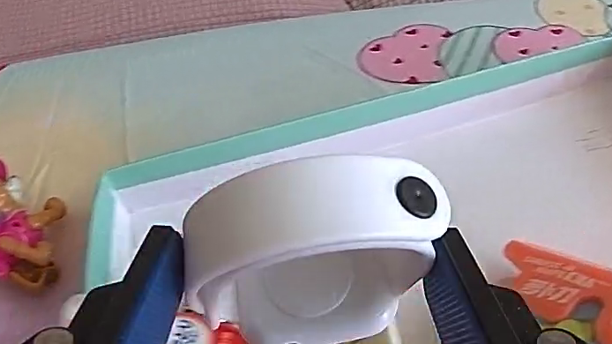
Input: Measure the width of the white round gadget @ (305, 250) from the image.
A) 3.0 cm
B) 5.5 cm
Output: B
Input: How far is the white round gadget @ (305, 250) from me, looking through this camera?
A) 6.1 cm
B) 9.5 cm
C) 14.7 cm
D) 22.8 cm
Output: B
